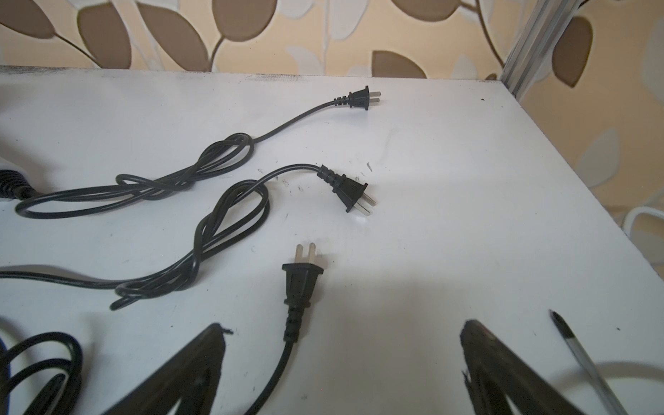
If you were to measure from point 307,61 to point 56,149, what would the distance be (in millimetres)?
333

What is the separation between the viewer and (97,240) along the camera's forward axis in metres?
0.203

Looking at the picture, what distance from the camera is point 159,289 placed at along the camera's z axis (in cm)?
17.3

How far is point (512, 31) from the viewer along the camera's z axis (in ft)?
1.165

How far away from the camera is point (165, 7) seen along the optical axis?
0.342 m

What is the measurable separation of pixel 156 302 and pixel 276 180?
13.2 cm

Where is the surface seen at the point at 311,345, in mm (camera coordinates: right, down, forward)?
(-13, 83, 158)

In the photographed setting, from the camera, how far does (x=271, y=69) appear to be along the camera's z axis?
397 mm

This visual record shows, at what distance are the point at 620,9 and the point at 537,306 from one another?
344mm

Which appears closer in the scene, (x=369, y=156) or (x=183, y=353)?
(x=183, y=353)

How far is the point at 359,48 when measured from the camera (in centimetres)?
37.7

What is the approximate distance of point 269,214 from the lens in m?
0.220

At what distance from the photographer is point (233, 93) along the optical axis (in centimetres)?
35.9

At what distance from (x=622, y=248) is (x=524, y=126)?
0.175 meters

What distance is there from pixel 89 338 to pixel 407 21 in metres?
0.473

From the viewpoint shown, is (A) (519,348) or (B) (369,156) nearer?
(A) (519,348)

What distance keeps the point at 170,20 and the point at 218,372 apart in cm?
44.2

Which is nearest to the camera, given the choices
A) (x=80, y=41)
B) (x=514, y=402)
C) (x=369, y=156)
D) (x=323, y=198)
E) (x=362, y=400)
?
(x=514, y=402)

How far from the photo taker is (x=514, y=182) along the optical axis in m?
0.251

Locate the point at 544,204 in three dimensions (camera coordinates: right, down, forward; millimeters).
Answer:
(212, -3, 233)

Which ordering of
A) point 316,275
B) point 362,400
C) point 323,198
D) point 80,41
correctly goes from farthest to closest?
1. point 80,41
2. point 323,198
3. point 316,275
4. point 362,400

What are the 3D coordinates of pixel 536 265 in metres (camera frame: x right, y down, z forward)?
(0.167, 0.044, 0.192)

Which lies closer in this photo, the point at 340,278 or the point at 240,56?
the point at 340,278
